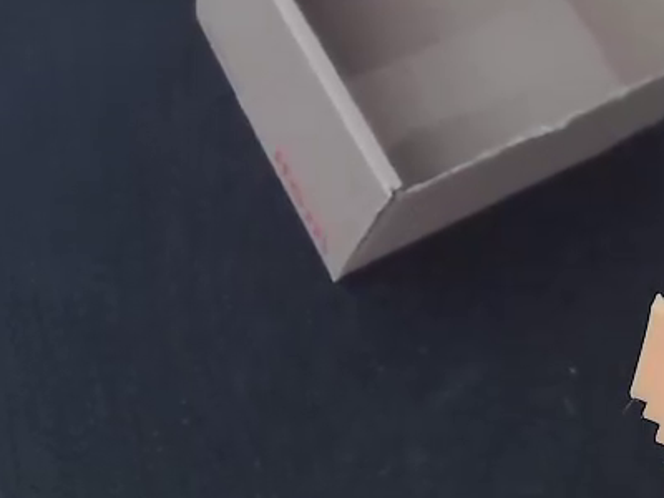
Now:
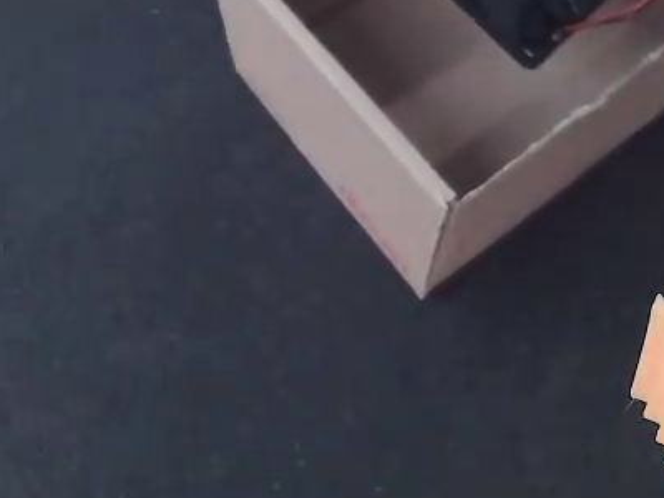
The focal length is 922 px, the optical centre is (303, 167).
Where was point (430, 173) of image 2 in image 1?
[381, 157]
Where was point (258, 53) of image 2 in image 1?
[226, 3]
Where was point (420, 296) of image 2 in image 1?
[334, 278]
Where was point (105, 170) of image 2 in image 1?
[46, 87]
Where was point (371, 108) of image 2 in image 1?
[334, 80]
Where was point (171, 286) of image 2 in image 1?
[89, 216]
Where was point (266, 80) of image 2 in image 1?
[227, 32]
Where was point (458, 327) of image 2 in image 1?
[366, 318]
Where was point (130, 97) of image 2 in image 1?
[86, 19]
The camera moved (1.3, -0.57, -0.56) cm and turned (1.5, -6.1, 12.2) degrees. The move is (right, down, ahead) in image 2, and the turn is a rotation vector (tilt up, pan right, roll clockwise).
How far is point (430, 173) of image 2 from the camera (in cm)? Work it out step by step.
Match in image 1: (381, 157)
Lens distortion: small
With the camera's turn undone = (381, 157) rotated by (-1.5, 6.1, -12.2) degrees = (479, 154)
Parallax in x = 479 - 430 = 49 px
Pixels from centre = 479 - 303 = 176 px
Depth = (focal length · move right - pixels from centre · move ahead) / parallax = (922 · 1.3 - 176 · (-0.56)) / 49 = (1198.6 - (-98.56)) / 49 = 1297.16 / 49 = 26.5 cm
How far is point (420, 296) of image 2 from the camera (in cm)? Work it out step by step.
Match in image 1: (334, 278)
Lens distortion: small
With the camera's turn undone = (334, 278) rotated by (-1.5, 6.1, -12.2) degrees = (458, 284)
Parallax in x = 458 - 420 = 38 px
Pixels from centre = 458 - 303 = 155 px
Depth = (focal length · move right - pixels from centre · move ahead) / parallax = (922 · 1.3 - 155 · (-0.56)) / 38 = (1198.6 - (-86.8)) / 38 = 1285.4 / 38 = 33.8 cm
